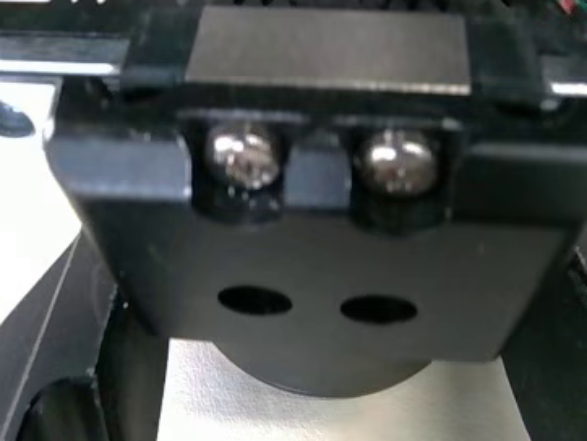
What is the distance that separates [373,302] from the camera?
0.205 feet

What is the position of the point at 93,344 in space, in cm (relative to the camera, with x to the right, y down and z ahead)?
(-1.9, 1.2, 6.3)

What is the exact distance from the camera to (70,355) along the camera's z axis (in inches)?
2.45

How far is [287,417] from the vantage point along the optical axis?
0.097 m

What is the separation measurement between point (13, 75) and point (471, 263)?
0.141ft

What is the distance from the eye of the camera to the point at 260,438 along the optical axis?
96 mm

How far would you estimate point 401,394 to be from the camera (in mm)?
98

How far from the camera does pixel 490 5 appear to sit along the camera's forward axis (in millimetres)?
62

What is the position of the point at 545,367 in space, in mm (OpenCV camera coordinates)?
(29, 17, 76)

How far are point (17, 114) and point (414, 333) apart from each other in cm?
4.4

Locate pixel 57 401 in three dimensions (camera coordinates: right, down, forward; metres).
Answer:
(-0.022, 0.017, 0.061)

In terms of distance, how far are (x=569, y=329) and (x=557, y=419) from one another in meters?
0.011

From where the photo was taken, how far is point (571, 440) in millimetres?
72

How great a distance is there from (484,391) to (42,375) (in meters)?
0.064

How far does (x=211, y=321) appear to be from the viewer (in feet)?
0.222

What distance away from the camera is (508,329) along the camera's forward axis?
0.065 metres
